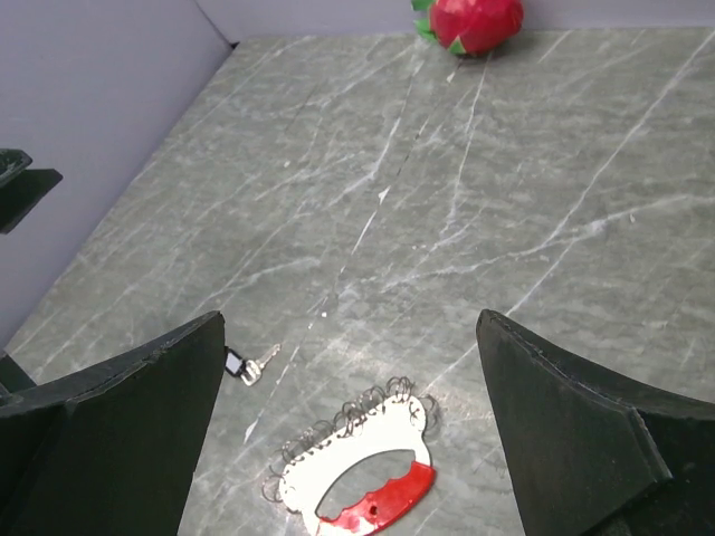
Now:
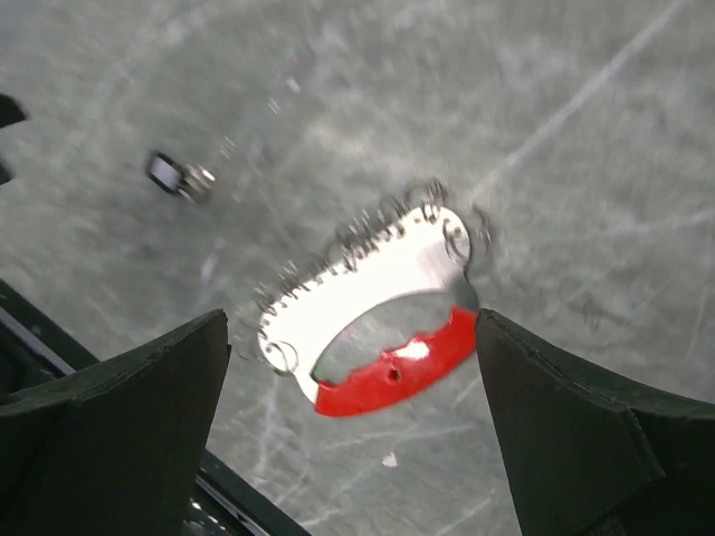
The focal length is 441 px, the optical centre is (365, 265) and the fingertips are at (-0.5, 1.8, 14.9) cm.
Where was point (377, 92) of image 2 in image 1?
[374, 323]
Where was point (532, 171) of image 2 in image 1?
[462, 375]
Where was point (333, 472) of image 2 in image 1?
out of view
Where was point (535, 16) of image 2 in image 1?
[462, 290]
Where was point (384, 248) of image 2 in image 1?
[372, 419]
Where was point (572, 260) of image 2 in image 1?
[486, 431]
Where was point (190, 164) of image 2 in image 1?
[251, 359]
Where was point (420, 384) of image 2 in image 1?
[391, 518]
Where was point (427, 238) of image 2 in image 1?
[399, 413]
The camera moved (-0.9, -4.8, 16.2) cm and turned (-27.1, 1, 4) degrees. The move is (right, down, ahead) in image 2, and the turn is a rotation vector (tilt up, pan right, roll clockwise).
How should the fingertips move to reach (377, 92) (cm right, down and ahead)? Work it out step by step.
Same point in image 1: (374, 323)
Lens distortion: small
Without the rotation = (374, 323) rotated by (27.1, -1, -4) degrees = (363, 108)
Disparity in y = 108 - 92 = 16 px
Pixels from centre = 108 - 265 = -157 px
Depth = (focal length * move down - pixels from centre * move ahead) / disparity = (441 * (-4.8) - (-157) * 16.2) / 16 = (-2116.8 - (-2543.4)) / 16 = 426.6 / 16 = 26.7 cm
Right of the camera = (x - centre x) * depth / focal length = (377 - 365) * 26.7 / 441 = 0.7 cm
Down from the camera = (y - centre y) * depth / focal length = (92 - 265) * 26.7 / 441 = -10.5 cm
Offset = (right, down, depth) - fingertips = (0.7, -10.5, 26.7) - (-0.5, 1.8, 14.9) = (1.2, -12.3, 11.8) cm
Would the fingertips close on that exact spot? no
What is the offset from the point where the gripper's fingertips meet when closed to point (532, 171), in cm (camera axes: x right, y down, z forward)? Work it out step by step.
Same point in image 1: (462, 375)
Lens distortion: small
Without the rotation = (462, 375) rotated by (27.1, -1, -4) degrees = (454, 156)
Disparity in x = 454 - 532 = -78 px
Pixels from centre = 454 - 365 = 89 px
Depth = (focal length * move right - pixels from centre * move ahead) / disparity = (441 * (-0.9) - 89 * 16.2) / (-78) = (-396.9 - 1441.8) / (-78) = -1838.7 / (-78) = 23.6 cm
Right of the camera = (x - centre x) * depth / focal length = (532 - 365) * 23.6 / 441 = 8.9 cm
Down from the camera = (y - centre y) * depth / focal length = (171 - 265) * 23.6 / 441 = -5.0 cm
Offset = (right, down, depth) - fingertips = (8.9, -5.0, 23.6) - (-0.5, 1.8, 14.9) = (9.4, -6.8, 8.7) cm
Would the fingertips close on that exact spot? no
